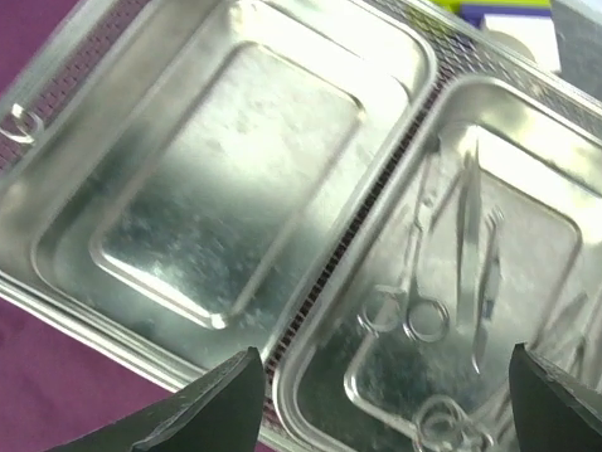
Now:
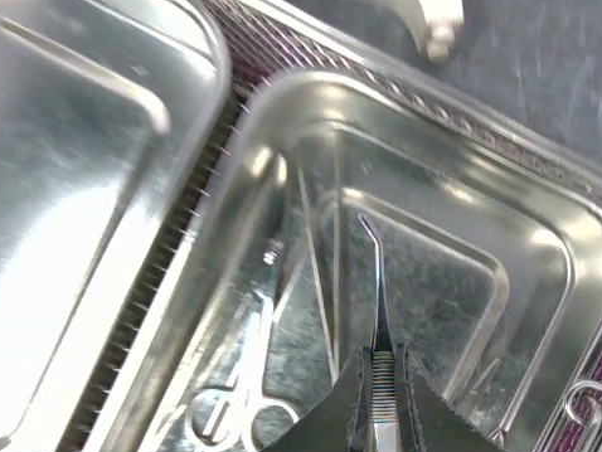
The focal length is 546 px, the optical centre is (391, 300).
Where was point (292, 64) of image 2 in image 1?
[468, 70]
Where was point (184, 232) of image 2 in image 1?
[402, 156]
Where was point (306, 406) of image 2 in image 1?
[447, 308]
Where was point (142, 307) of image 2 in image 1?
[372, 198]
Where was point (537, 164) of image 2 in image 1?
out of view
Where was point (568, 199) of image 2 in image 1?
out of view
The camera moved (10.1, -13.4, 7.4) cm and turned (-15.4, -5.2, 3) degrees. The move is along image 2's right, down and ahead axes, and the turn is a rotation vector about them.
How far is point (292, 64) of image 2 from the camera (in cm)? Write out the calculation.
In image 1: (468, 70)
Lens distortion: small
Without the rotation = (468, 70) rotated by (15.4, 5.2, -3) degrees = (519, -143)
Disparity in x = 519 − 292 = 227 px
Pixels from centre = 519 − 391 = 128 px
Depth = (focal length × move right − pixels from centre × move ahead) ÷ disparity = (546 × 10.1 − 128 × 7.4) ÷ 227 = (5514.6 − 947.2) ÷ 227 = 4567.4 ÷ 227 = 20.1 cm
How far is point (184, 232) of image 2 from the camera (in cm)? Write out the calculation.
In image 1: (402, 156)
Lens distortion: small
Without the rotation = (402, 156) rotated by (15.4, 5.2, -3) degrees = (444, -21)
Disparity in x = 444 − 184 = 260 px
Pixels from centre = 444 − 391 = 53 px
Depth = (focal length × move right − pixels from centre × move ahead) ÷ disparity = (546 × 10.1 − 53 × 7.4) ÷ 260 = (5514.6 − 392.2) ÷ 260 = 5122.4 ÷ 260 = 19.7 cm
